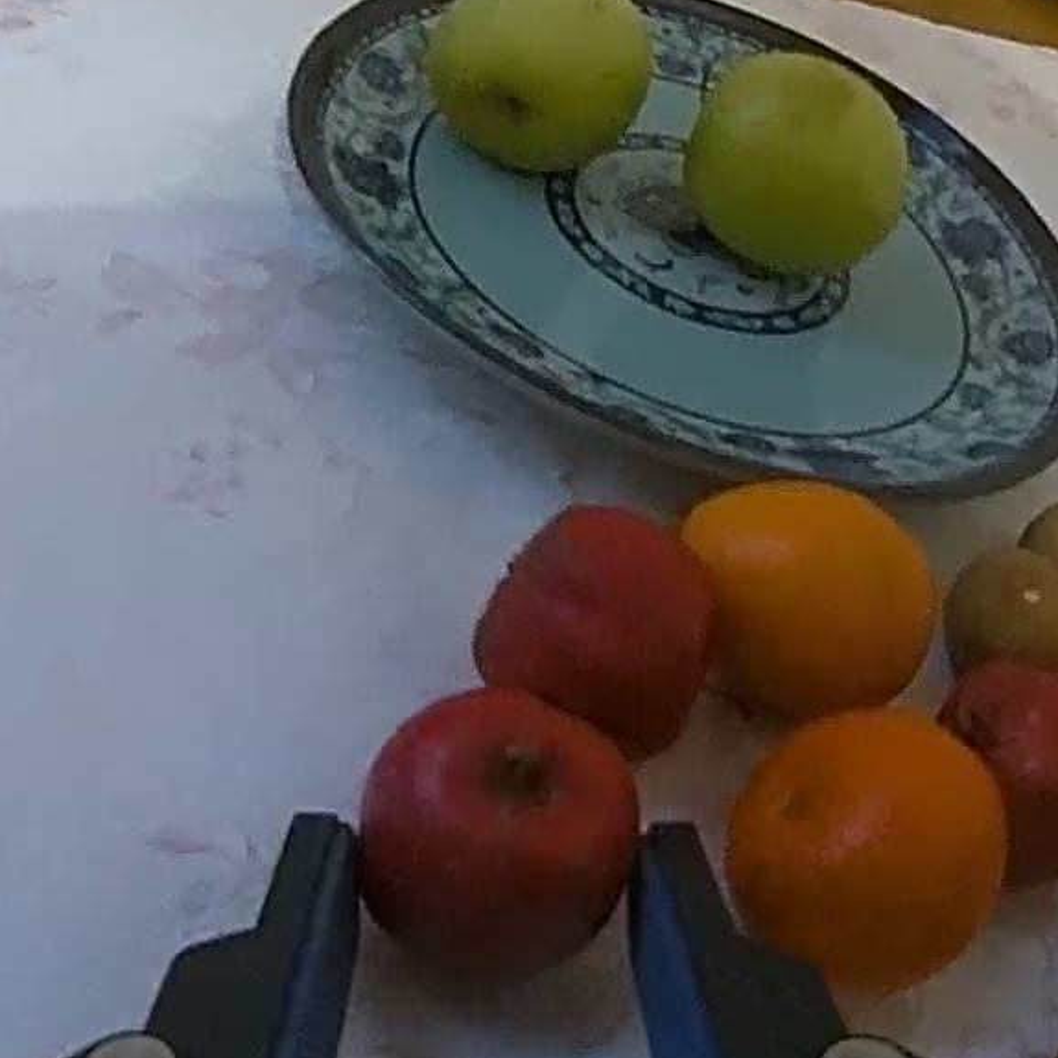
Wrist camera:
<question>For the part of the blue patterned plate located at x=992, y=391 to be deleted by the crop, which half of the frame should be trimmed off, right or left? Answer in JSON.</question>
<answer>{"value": "right"}</answer>
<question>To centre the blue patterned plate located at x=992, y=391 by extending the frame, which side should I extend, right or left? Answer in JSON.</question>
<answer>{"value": "right"}</answer>
